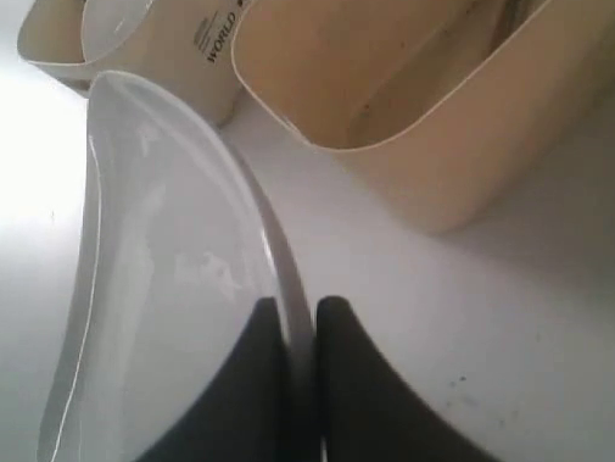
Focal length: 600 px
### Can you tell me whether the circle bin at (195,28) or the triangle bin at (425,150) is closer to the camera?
The triangle bin

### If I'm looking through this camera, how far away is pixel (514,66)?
33.8 cm

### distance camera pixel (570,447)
36.8 cm

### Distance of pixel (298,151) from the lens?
58.1 cm

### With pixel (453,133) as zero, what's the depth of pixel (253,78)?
9.9 cm

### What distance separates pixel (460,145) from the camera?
36.2 cm

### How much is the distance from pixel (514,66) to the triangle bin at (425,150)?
6.7 cm

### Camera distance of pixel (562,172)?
45.6 cm

